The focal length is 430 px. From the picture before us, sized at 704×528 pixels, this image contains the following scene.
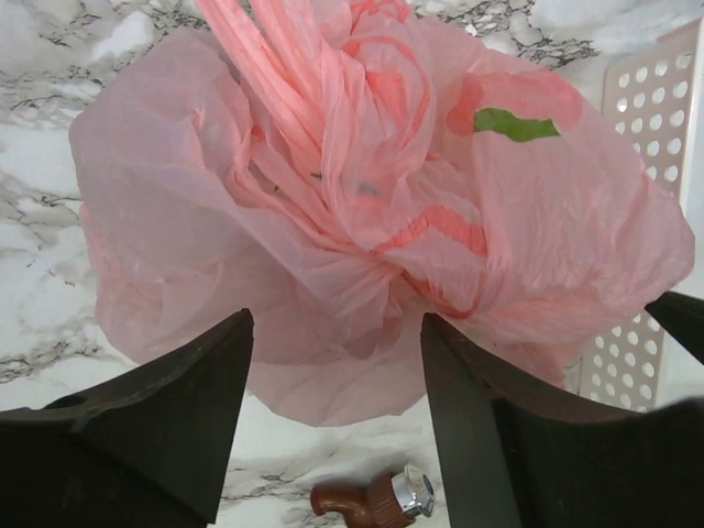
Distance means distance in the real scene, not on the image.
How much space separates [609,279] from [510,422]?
0.372 feet

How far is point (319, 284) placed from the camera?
0.154 meters

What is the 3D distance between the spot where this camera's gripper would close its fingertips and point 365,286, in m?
0.018

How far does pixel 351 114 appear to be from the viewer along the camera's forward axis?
0.146m

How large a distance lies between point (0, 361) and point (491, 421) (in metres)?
0.334

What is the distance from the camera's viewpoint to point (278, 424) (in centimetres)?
31.7

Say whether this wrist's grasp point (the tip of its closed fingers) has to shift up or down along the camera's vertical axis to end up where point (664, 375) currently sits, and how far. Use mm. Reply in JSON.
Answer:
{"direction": "down", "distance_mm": 45}

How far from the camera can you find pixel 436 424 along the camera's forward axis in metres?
0.130

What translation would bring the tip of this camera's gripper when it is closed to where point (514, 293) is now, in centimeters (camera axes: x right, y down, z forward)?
(6.4, -1.0, 0.5)

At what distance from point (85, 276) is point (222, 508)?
19.9 centimetres

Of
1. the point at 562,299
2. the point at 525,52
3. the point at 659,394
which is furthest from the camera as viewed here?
the point at 525,52

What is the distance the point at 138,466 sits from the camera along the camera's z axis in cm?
7.2

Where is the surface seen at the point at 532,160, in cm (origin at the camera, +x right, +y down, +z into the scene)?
(6.5, -4.0, 15.7)

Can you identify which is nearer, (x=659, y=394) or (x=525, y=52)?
(x=659, y=394)

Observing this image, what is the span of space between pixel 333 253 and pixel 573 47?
0.252 meters

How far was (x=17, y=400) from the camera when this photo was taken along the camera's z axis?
29.0 cm

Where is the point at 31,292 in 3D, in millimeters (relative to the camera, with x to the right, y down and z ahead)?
(-211, 15, 278)

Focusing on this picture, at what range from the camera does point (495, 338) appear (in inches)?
6.59

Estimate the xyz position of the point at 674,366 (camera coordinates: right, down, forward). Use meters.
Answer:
(0.260, 0.079, 0.346)

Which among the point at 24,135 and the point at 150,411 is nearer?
the point at 150,411

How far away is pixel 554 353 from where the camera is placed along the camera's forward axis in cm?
18.2

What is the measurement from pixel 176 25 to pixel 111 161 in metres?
0.139

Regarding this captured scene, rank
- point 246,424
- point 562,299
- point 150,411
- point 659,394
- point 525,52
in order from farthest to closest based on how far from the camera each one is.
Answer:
point 246,424 > point 525,52 > point 659,394 > point 562,299 > point 150,411

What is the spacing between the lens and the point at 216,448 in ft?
0.363

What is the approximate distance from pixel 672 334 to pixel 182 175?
0.196 meters

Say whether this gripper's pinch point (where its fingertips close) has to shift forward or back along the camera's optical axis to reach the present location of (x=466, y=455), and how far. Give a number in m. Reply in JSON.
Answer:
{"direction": "back", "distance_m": 0.054}
